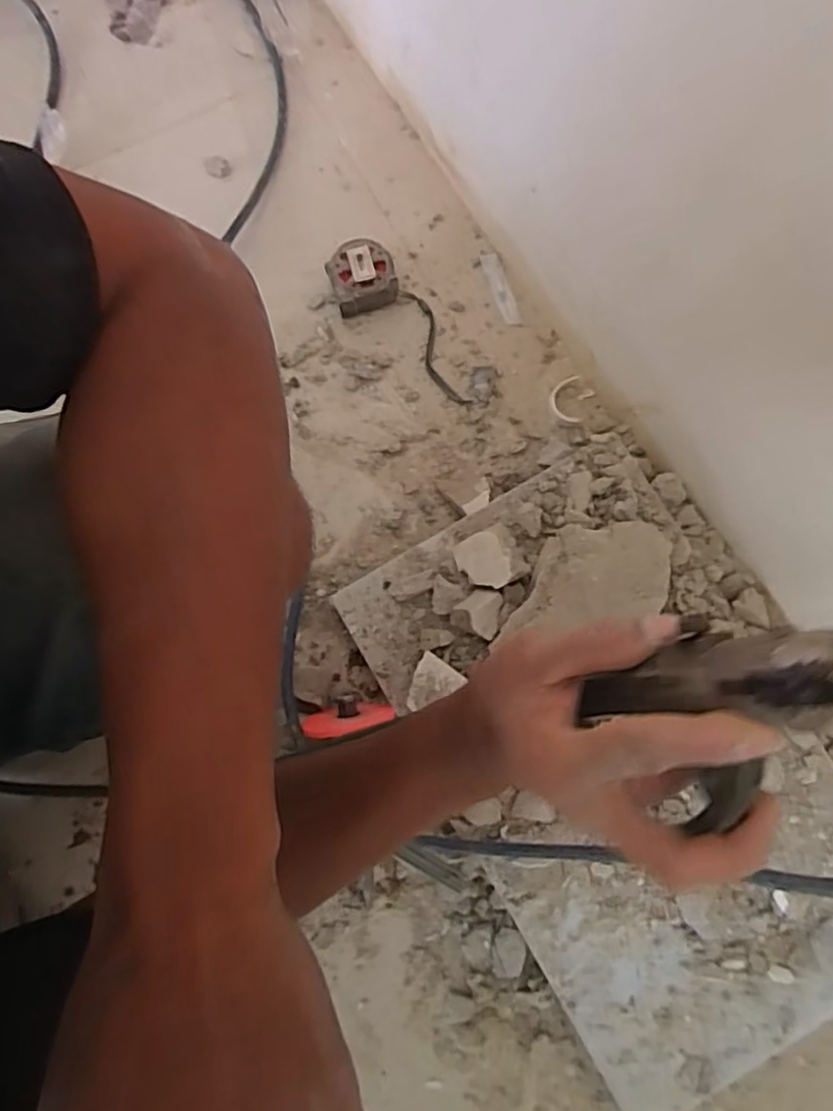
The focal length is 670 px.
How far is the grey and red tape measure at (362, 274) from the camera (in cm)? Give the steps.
Opposite edges: (351, 240), (374, 311)
Actual span ≈ 7.5 cm
Apparent span = √((374 - 351)² + (311 - 240)²) = 75 px
Distance = focal length × actual span / apparent span = 670 × 7.5 / 75 = 67.0 cm
